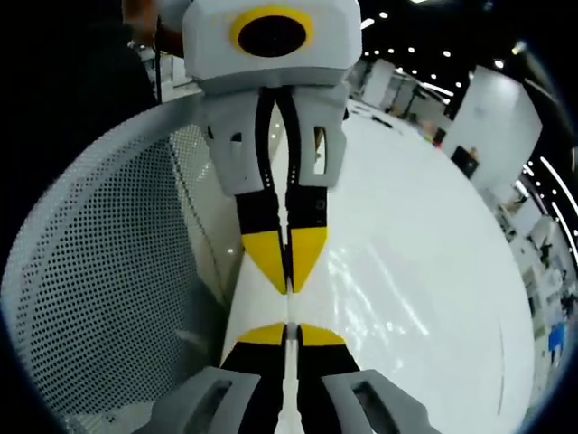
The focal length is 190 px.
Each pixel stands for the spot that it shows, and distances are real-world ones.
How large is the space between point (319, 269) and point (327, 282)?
1.8 cm

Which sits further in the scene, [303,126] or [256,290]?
[256,290]

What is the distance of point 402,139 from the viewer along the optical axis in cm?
75.2

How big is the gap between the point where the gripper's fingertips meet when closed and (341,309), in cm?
8.5

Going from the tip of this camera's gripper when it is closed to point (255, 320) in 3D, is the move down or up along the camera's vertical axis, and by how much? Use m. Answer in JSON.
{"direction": "down", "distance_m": 0.031}

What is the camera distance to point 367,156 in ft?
1.513

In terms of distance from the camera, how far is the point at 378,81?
3701 millimetres

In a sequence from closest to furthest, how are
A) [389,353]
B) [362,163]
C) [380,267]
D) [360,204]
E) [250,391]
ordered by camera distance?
1. [250,391]
2. [389,353]
3. [380,267]
4. [360,204]
5. [362,163]

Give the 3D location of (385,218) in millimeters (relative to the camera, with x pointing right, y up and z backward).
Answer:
(168, 22, -307)

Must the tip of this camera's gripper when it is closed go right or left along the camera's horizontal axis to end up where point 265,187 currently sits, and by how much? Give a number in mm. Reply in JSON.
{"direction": "left", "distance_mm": 25}

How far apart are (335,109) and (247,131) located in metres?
0.050

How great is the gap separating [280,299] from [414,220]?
30.9 centimetres

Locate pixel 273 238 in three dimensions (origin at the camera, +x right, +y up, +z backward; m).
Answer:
(-0.009, -0.004, -0.109)

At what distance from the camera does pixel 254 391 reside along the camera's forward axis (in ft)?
0.145

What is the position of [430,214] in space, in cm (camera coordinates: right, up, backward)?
(33.1, 3.9, -36.1)

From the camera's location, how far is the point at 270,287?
19.5cm

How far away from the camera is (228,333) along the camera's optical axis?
15.5 cm

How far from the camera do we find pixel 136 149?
11.6 centimetres

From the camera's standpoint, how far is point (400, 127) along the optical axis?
990 millimetres

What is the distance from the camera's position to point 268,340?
3.25 inches

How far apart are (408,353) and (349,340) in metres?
0.090

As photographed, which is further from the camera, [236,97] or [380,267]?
[380,267]

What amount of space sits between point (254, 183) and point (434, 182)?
0.684 m

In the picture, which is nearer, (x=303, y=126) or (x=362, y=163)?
(x=303, y=126)

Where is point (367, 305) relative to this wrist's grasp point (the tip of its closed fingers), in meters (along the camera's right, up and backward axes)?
(0.080, -0.032, -0.073)

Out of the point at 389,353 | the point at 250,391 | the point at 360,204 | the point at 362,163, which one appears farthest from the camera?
the point at 362,163

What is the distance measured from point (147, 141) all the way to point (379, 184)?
0.412m
